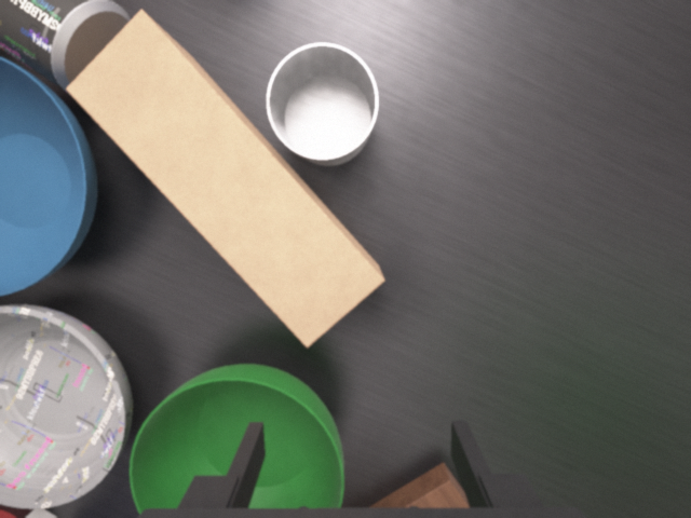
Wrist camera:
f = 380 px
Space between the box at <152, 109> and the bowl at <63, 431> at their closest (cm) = 12.2 centimetres
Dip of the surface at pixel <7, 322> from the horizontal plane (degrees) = 44°
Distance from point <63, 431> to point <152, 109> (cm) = 28.0 centimetres
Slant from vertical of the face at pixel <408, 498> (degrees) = 1°
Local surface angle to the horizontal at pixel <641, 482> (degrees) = 0°
